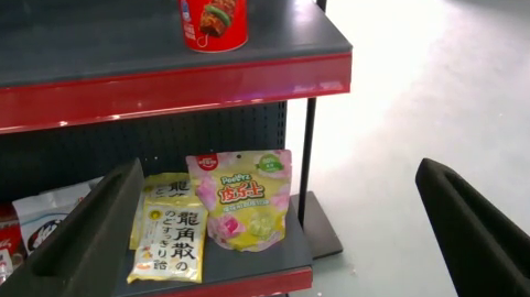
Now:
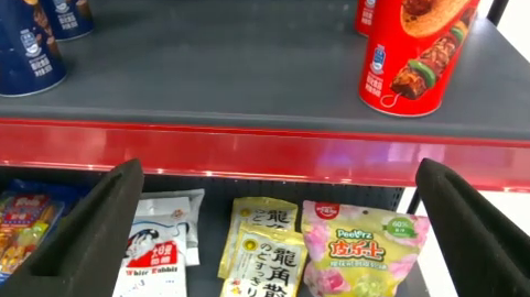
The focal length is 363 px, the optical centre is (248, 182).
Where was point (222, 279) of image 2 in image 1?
[133, 250]
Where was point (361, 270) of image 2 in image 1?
[250, 209]
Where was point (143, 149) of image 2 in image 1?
[5, 109]
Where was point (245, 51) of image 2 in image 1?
[93, 25]
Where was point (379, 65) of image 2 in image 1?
[187, 14]
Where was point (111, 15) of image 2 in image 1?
out of view
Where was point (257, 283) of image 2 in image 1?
[165, 244]
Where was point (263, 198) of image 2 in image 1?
[163, 174]
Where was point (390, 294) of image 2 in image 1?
[281, 226]
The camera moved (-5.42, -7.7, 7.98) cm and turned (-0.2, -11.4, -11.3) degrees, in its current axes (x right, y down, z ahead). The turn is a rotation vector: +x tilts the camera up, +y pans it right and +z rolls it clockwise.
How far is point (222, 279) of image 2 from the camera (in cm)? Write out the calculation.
In image 1: (133, 250)
Lens distortion: small
Corrected for the turn = (133, 250) rotated by (0.2, 11.4, 11.3) degrees = (198, 230)
Parallax in y = 230 - 279 = -49 px
Pixels from centre = 230 - 182 = 48 px
Depth = (focal length · move down - pixels from centre · move ahead) / parallax = (363 · (-7.7) - 48 · 7.98) / (-49) = (-2795.1 - 383.04) / (-49) = -3178.14 / (-49) = 64.9 cm
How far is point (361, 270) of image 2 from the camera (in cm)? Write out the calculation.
In image 1: (250, 209)
Lens distortion: small
Corrected for the turn = (250, 209) rotated by (0.2, 11.4, 11.3) degrees = (317, 215)
Parallax in y = 215 - 270 = -55 px
Pixels from centre = 215 - 182 = 33 px
Depth = (focal length · move down - pixels from centre · move ahead) / parallax = (363 · (-7.7) - 33 · 7.98) / (-55) = (-2795.1 - 263.34) / (-55) = -3058.44 / (-55) = 55.6 cm
